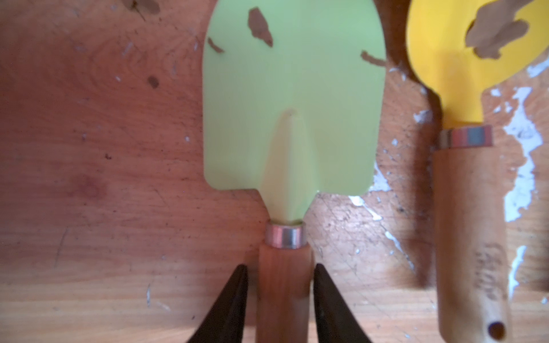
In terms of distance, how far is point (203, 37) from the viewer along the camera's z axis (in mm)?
80

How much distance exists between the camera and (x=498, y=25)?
83 mm

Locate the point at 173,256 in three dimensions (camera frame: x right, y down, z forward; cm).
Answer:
(-5.0, 4.1, 9.2)

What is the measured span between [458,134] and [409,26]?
46 mm

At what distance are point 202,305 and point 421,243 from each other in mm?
116

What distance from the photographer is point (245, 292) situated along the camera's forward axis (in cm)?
9.0

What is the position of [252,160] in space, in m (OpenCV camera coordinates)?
(-0.011, -0.002, 0.086)

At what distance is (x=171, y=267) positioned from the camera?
9.3 cm

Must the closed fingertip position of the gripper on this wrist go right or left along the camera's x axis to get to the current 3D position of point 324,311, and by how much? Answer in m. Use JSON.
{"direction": "right", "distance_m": 0.018}

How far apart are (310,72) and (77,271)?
0.137 m

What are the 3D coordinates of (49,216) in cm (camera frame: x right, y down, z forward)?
(-10.2, 2.1, 8.6)

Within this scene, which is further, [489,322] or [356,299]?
[356,299]

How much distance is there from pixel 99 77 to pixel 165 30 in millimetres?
33

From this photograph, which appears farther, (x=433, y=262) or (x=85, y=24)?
(x=433, y=262)

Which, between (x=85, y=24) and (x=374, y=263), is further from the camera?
(x=374, y=263)

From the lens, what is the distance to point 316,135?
87mm

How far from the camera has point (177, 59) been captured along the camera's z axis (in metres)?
0.081

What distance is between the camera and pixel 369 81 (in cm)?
8.3

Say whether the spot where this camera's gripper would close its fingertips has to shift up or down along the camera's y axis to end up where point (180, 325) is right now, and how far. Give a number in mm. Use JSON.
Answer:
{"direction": "down", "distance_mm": 26}

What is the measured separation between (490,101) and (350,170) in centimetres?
7.4

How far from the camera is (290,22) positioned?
0.257 ft

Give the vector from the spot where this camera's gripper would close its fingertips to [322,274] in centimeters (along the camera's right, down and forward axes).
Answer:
(2.0, -0.5, -1.0)

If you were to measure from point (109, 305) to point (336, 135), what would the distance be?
13.3 centimetres

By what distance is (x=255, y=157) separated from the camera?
86 mm

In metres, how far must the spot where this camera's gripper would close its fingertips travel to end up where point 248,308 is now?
0.024
